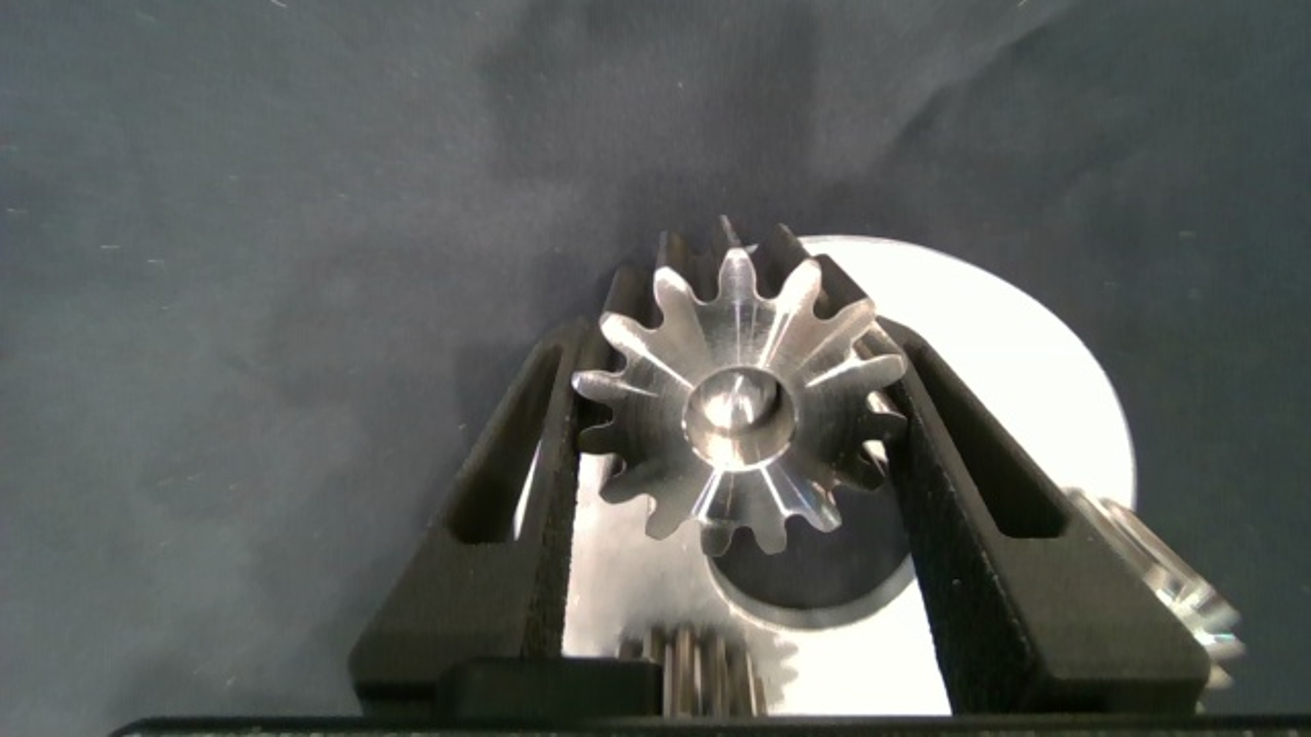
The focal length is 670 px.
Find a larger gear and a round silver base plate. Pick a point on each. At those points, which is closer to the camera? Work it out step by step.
Larger gear: pixel (748, 406), depth ≈ 10.3 cm
Round silver base plate: pixel (849, 668), depth ≈ 16.3 cm
Comparison: 10.3 < 16.3
Answer: larger gear
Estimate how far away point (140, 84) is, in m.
0.127
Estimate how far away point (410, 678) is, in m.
0.063
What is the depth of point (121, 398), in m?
0.152
